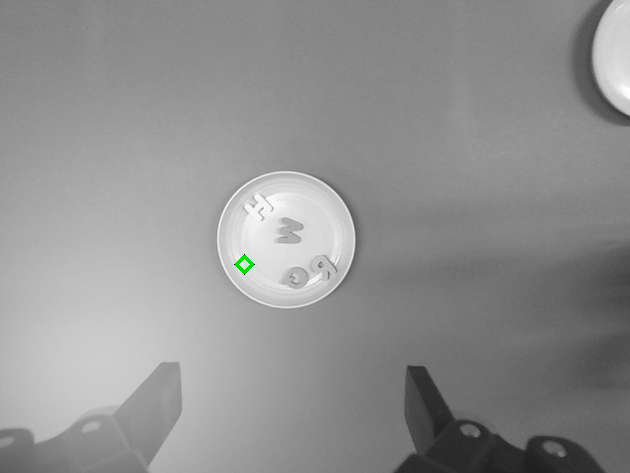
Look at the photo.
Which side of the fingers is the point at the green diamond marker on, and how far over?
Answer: left by 3.9 inches
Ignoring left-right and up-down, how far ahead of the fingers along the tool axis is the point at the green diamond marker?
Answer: 15.8 inches
